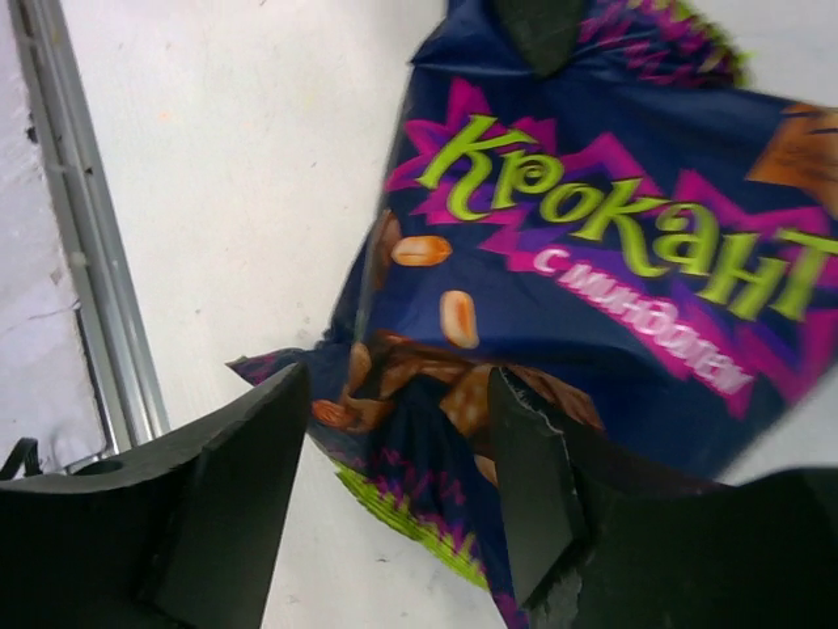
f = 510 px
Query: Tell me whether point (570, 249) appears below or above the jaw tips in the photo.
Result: above
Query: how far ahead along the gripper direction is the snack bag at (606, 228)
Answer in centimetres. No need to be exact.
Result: 3
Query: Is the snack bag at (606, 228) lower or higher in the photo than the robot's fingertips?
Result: higher
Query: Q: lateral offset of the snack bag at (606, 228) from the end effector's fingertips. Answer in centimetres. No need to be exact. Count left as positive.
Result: -6
